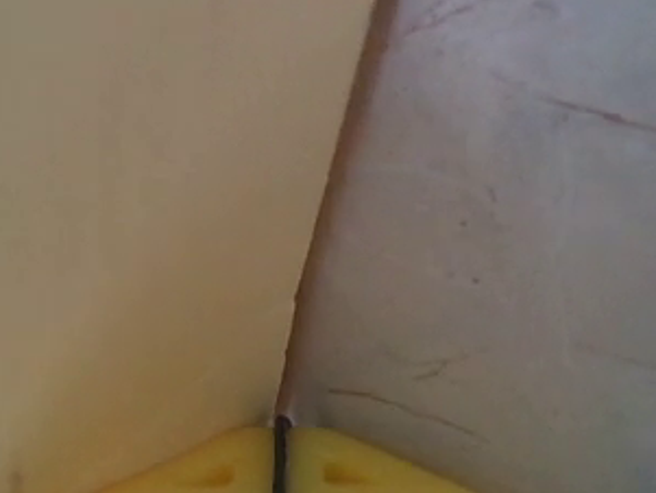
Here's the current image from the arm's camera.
<question>what is distance of pixel x=269, y=278 to the camera
Reply in plain English.</question>
<answer>In camera coordinates, pixel x=269, y=278 has a depth of 74 millimeters.</answer>
<question>Along the viewing direction, how far away is pixel x=491, y=378? Reply in plain English.</question>
<answer>From where the picture was taken, pixel x=491, y=378 is about 74 millimeters away.</answer>
<question>Using depth, how far is pixel x=436, y=337 from pixel x=269, y=278? Reply in plain English.</question>
<answer>The straight-line distance between pixel x=436, y=337 and pixel x=269, y=278 is 15 millimeters.</answer>
<question>Please report the distance between the lens and pixel x=393, y=345. Reply in plain English.</question>
<answer>The camera is separated from pixel x=393, y=345 by 81 millimeters.</answer>
<question>How far is pixel x=179, y=391 away from pixel x=628, y=280? Reply in plain English.</question>
<answer>A string stretched from pixel x=179, y=391 to pixel x=628, y=280 would measure 38 millimeters.</answer>
<question>Estimate how far from the lens pixel x=436, y=337 is. Reply in plain English.</question>
<answer>Measured from the camera, pixel x=436, y=337 is 76 millimeters away.</answer>
<question>How far does pixel x=517, y=203 lie from the point of view of this shot? Reply in plain English.</question>
<answer>From the lens, pixel x=517, y=203 is about 64 millimeters away.</answer>
